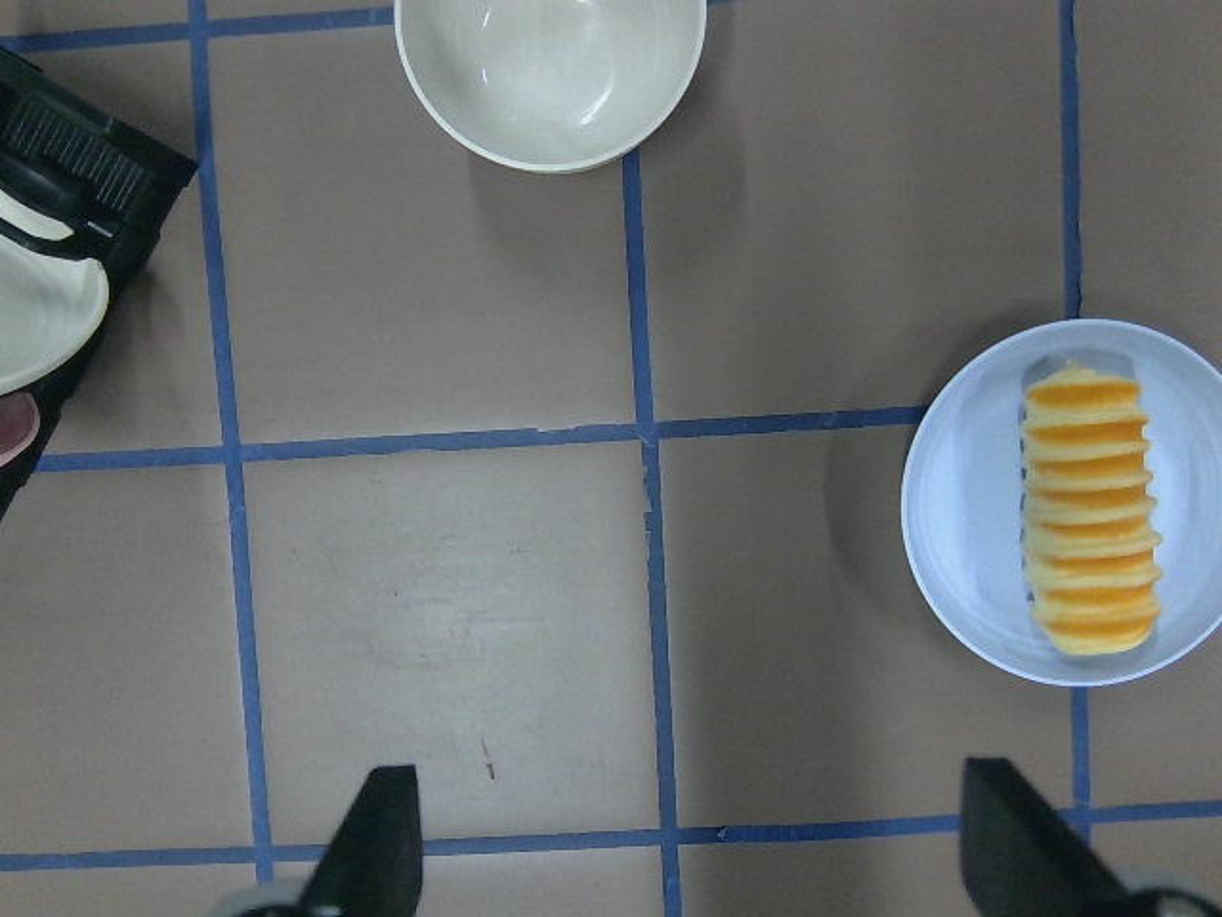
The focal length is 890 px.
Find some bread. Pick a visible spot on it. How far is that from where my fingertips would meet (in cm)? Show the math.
Where the fingertips would meet: pixel (684, 779), depth ≈ 16.0 cm
Bread: pixel (1089, 511), depth ≈ 45.7 cm
Forward = object depth − fingertip depth = 45.7 − 16.0 = 29.7 cm
Right of the fingertips ≈ 23.2 cm
Down from the fingertips ≈ -3.2 cm
Distance = √(forward² + right² + down²) = √(29.7² + 23.2² + (-3.2)²) = 37.8 cm
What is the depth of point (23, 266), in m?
0.48
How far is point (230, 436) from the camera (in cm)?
51.4
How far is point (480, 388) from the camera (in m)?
0.51
